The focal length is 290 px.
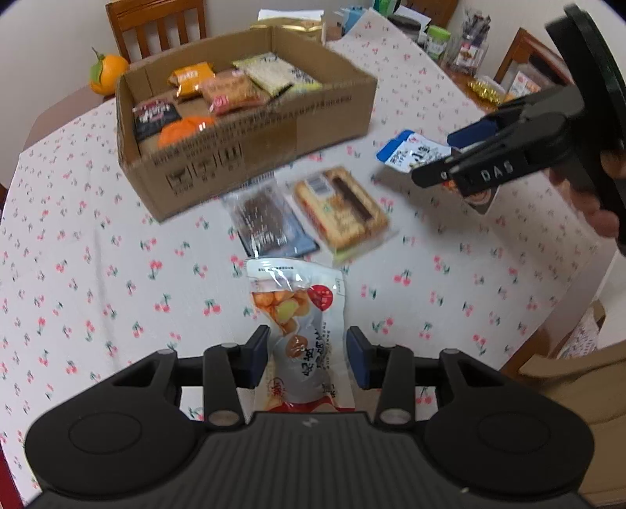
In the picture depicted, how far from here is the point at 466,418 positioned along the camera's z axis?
54mm

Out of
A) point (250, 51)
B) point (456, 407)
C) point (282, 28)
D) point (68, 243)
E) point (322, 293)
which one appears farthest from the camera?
point (250, 51)

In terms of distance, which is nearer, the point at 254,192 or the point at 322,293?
the point at 322,293

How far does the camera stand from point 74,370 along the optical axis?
17.5cm

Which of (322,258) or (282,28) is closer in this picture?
(322,258)

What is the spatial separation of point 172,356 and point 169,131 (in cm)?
25.7

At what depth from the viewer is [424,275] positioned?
23.4 centimetres

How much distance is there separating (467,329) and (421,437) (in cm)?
19.3

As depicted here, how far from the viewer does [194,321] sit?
0.207 metres

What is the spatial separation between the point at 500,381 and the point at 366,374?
4.9 centimetres

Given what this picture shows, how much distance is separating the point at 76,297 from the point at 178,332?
118mm

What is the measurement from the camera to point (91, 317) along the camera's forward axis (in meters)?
0.199

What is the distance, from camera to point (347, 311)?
0.217 meters

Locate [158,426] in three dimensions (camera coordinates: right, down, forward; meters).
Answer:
(-0.034, 0.037, 0.052)

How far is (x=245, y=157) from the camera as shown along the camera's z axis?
0.791 feet

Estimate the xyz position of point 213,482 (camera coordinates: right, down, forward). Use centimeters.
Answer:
(-1.7, 3.9, 3.9)

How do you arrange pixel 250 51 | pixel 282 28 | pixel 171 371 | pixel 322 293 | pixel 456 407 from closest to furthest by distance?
1. pixel 456 407
2. pixel 171 371
3. pixel 322 293
4. pixel 282 28
5. pixel 250 51

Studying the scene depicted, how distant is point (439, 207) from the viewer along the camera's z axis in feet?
0.884

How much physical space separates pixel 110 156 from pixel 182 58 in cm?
17.2

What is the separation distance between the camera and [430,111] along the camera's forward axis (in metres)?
0.353

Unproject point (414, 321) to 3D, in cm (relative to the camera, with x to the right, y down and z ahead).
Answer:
(8.2, 4.5, 21.5)

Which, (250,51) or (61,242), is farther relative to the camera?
(250,51)

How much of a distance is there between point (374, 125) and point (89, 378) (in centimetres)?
39.8
